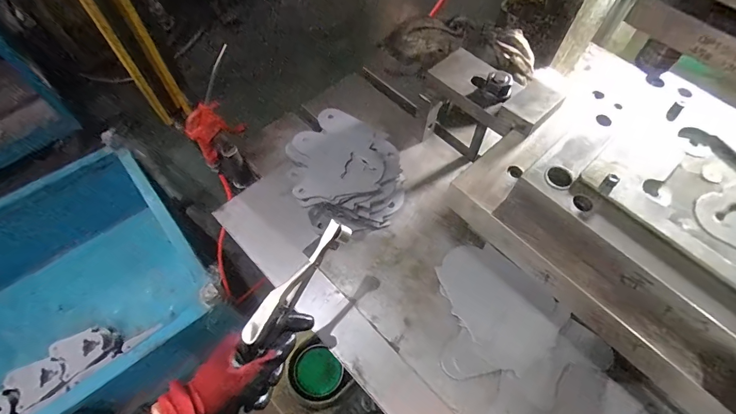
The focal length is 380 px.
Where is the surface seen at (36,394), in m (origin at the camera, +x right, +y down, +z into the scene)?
(-0.980, 0.554, 1.118)

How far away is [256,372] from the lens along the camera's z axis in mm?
384

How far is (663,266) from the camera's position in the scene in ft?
1.21

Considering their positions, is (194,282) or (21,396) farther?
(194,282)

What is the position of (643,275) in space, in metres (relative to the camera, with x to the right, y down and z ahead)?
(0.273, 0.068, 0.374)

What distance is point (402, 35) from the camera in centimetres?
76.1

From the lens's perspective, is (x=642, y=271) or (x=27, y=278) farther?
(x=27, y=278)

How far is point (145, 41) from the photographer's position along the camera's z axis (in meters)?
0.55

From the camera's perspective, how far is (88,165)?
134.8 cm

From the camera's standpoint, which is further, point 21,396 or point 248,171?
point 21,396

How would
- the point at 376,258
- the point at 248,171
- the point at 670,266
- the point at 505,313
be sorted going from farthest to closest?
the point at 248,171 > the point at 376,258 > the point at 505,313 > the point at 670,266

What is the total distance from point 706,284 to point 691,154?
0.16m

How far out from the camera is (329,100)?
29.58 inches

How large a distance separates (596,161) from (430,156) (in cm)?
30.1

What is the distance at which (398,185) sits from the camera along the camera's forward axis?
1.984 feet

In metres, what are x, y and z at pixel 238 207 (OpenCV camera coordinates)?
(-0.211, 0.001, 0.615)

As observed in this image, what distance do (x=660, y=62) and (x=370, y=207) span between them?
1.222 feet

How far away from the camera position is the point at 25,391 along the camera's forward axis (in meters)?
1.13

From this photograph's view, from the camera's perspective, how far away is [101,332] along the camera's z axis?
1.24m

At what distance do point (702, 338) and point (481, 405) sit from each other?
245 mm

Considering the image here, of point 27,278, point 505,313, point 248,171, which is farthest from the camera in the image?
point 27,278

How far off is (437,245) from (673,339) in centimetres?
29.2
